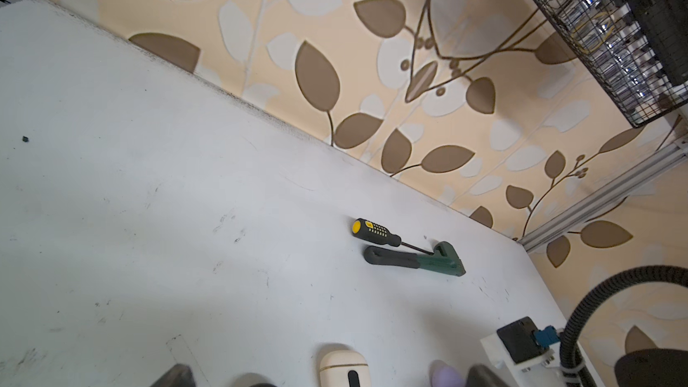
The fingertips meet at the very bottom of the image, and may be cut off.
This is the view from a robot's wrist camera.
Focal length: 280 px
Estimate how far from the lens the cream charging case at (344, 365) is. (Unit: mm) 266
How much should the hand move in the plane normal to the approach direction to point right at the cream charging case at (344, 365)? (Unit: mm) 15 to the right; 146 down
